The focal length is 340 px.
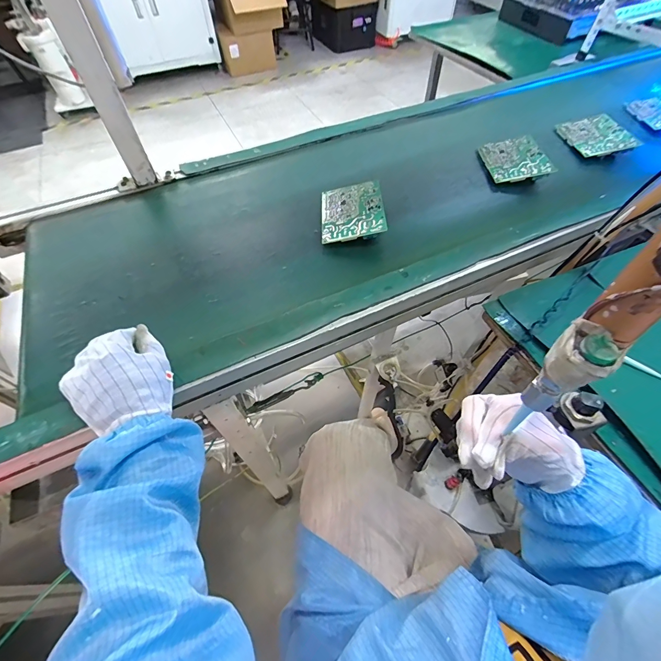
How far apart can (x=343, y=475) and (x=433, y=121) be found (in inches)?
29.59

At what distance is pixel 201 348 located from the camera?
1.382 feet

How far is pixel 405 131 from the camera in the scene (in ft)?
2.35

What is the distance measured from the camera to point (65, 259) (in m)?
0.57

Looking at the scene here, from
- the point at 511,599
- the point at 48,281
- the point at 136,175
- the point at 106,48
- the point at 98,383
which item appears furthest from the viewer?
the point at 136,175

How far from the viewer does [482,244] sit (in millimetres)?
518

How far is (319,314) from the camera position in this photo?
0.45 m

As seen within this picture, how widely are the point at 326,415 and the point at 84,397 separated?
95.1 cm

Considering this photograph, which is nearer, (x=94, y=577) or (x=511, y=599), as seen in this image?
(x=94, y=577)

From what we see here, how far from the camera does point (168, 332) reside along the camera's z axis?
0.45m

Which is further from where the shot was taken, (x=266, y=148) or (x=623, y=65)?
(x=623, y=65)

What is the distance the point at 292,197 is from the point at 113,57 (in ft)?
1.02

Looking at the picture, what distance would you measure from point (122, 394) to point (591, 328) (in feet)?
1.28

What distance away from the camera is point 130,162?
585 millimetres

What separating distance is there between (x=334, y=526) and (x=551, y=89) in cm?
111.9

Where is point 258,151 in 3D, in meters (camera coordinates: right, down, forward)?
(-0.144, -0.359, 0.688)

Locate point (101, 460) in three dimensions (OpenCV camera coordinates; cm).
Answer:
(-20.1, 11.4, 30.1)

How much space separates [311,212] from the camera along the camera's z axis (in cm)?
58.2

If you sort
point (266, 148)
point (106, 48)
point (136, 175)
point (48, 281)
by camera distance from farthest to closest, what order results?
point (266, 148), point (136, 175), point (48, 281), point (106, 48)

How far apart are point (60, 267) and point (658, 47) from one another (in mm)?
1384

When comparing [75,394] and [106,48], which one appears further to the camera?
[106,48]

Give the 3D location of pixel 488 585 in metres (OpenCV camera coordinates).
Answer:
(0.143, 0.232, 0.311)

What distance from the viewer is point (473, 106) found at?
0.81m
